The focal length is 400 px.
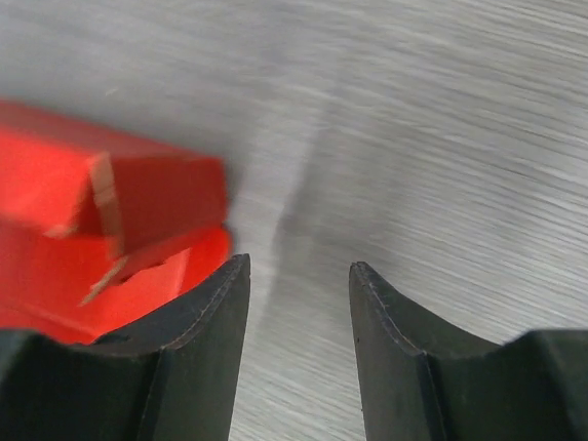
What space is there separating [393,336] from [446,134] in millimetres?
113

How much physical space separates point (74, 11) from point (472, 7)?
185 mm

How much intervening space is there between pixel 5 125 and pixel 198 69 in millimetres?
85

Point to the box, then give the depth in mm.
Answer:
(88, 215), 112 mm

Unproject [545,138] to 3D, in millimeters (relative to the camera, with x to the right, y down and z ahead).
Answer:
(100, -33, 156)

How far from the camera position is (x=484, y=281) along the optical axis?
166mm

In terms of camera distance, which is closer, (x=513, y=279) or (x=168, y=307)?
(x=168, y=307)

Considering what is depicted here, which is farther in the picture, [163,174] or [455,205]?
[455,205]

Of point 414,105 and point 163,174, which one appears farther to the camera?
point 414,105

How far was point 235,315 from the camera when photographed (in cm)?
12.3

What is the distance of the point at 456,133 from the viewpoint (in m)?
0.16

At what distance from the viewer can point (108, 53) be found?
19.7 cm

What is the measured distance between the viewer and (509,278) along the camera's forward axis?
0.538 feet

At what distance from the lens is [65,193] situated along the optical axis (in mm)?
110

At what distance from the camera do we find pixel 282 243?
0.608 feet

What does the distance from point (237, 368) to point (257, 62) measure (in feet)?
0.42

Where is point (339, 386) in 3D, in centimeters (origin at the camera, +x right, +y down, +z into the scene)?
(2.1, 7.7, 18.6)

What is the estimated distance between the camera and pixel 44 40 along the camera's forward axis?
0.670ft
